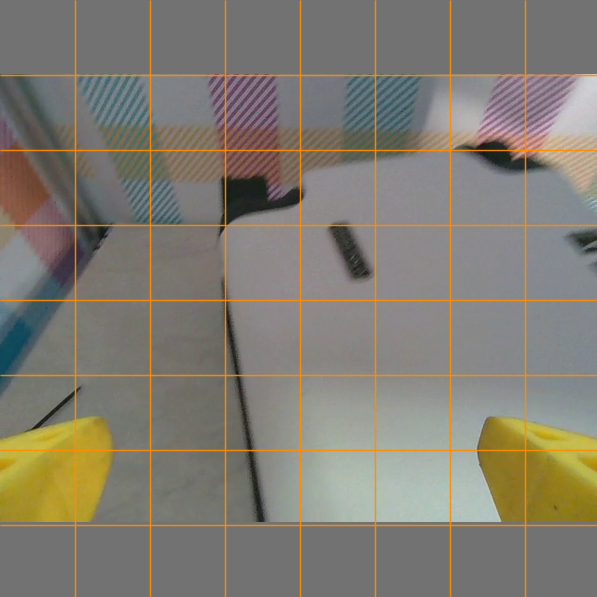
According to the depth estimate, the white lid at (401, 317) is 22.2 centimetres from the camera.
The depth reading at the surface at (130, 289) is 53.5 centimetres.
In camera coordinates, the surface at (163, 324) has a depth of 49.2 centimetres.
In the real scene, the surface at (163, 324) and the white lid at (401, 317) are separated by 36.2 centimetres, point to point.
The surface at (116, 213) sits 63.3 centimetres from the camera.
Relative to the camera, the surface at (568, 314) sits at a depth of 21.5 centimetres.
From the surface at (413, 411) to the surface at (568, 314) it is 11.7 centimetres.
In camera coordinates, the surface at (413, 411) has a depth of 18.6 centimetres.
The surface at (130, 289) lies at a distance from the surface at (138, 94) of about 26.5 centimetres.
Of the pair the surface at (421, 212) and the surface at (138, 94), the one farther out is the surface at (138, 94).
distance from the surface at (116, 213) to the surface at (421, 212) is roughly 54.3 centimetres
